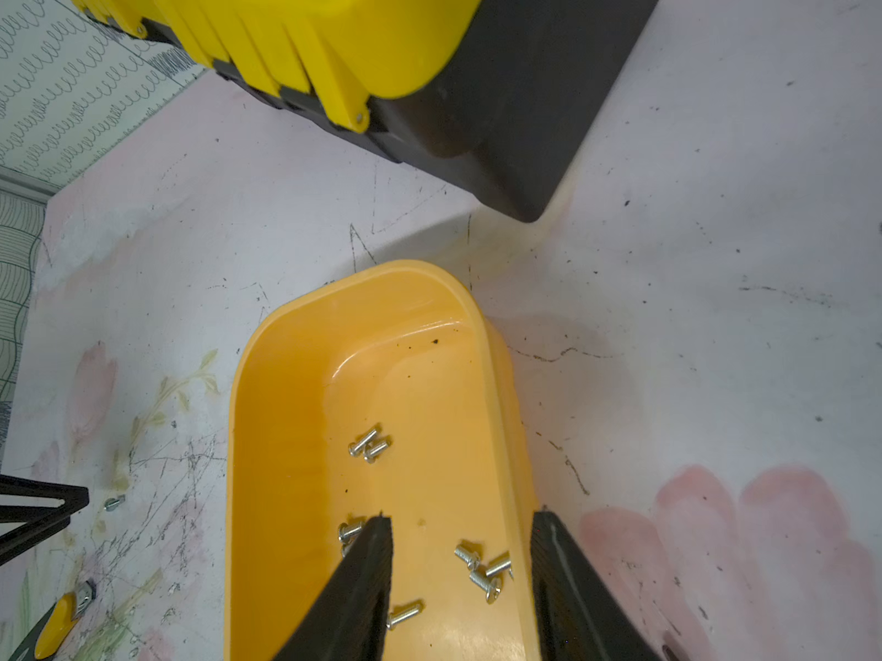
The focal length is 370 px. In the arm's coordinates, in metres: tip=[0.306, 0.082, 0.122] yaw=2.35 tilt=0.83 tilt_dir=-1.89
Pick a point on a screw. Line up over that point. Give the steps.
Screw: at (489, 584)
Spot straight below the gripper: (511, 505)
Error right in the image: about -0.034 m
Error up in the image: about -0.047 m
Image right, in the arm's axes = (cos(yaw), sin(yaw)) = (cos(2.35), sin(2.35)) = (-0.703, 0.711)
Image up, in the arm's axes = (-sin(yaw), cos(yaw)) = (-0.711, -0.703)
Move = error right * image right + error up * image up = -0.034 * (-0.703, 0.711) + (-0.047) * (-0.711, -0.703) = (0.057, 0.009) m
New position = tip + move = (0.306, 0.082) + (0.057, 0.009) = (0.363, 0.091) m
Distance to move = sqrt(0.057^2 + 0.009^2) = 0.058 m
Already lined up (within 0.02 m)? 0.058 >= 0.02, so no
